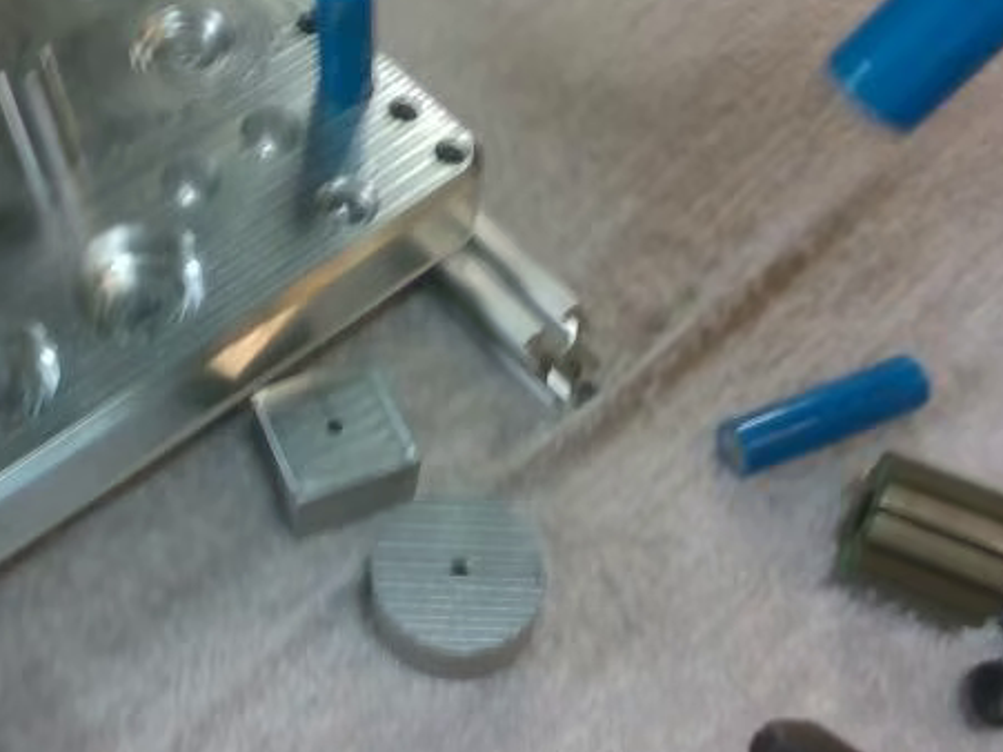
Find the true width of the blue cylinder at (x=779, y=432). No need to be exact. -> 18 mm.
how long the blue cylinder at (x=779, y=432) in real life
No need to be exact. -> 68 mm.
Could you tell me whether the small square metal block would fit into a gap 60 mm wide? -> Yes.
